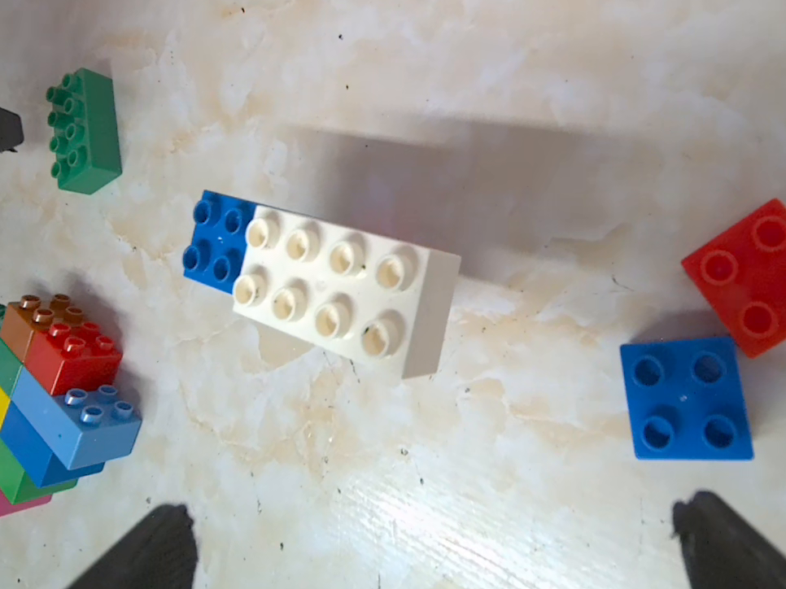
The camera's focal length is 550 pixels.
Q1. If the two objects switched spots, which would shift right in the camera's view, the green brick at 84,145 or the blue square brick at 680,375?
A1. the green brick

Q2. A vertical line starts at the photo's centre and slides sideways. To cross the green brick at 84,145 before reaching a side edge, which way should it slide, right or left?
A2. left

